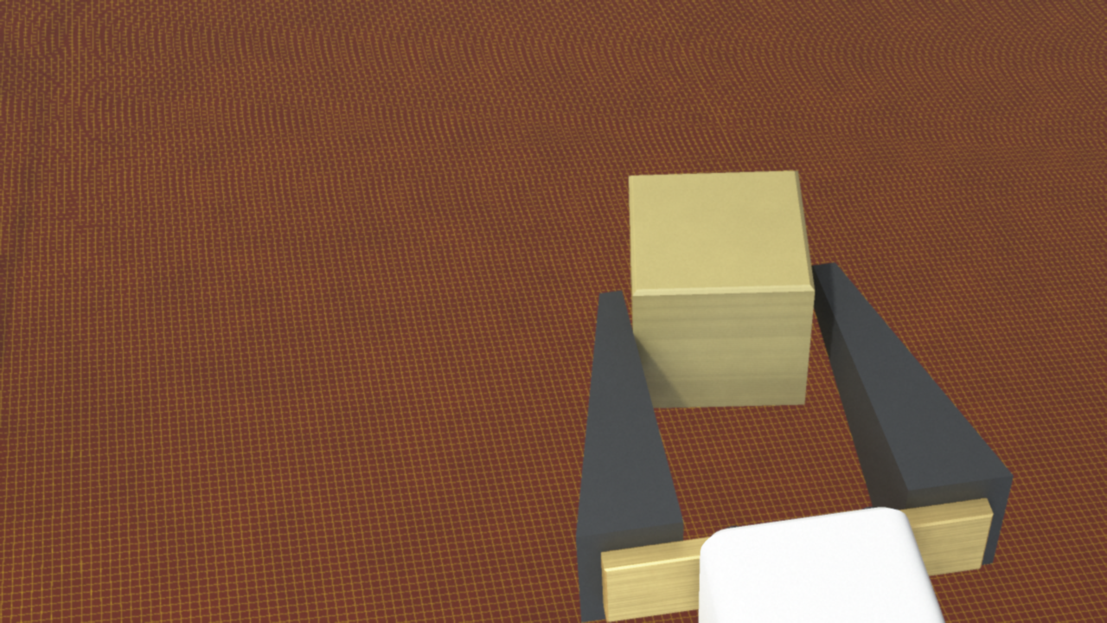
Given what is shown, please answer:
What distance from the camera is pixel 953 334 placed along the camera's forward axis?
194.4 centimetres

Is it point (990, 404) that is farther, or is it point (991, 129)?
point (991, 129)

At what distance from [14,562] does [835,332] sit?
128.8 centimetres

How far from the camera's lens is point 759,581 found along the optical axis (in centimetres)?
38.8

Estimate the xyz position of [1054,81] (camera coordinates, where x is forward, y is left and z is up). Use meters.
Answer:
(2.387, -0.722, 0.331)

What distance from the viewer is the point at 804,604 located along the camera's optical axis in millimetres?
383

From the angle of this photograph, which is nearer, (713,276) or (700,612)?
(700,612)

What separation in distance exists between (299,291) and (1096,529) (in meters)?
0.92

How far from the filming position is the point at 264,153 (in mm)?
2114

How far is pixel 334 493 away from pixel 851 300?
1264 mm

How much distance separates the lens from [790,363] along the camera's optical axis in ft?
1.56

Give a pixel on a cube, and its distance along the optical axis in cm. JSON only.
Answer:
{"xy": [721, 288], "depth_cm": 45.6}

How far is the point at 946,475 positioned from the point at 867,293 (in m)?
1.60

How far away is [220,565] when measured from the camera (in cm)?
160.2

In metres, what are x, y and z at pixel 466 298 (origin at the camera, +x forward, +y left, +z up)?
(1.929, 0.101, 0.016)

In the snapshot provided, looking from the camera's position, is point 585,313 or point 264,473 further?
point 585,313

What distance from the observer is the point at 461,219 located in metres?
2.04

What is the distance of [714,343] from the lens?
1.543 feet
